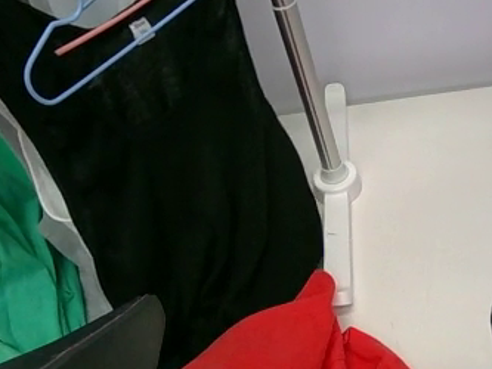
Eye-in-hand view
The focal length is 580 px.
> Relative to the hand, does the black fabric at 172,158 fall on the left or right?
left
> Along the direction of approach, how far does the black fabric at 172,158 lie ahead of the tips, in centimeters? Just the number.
32.6
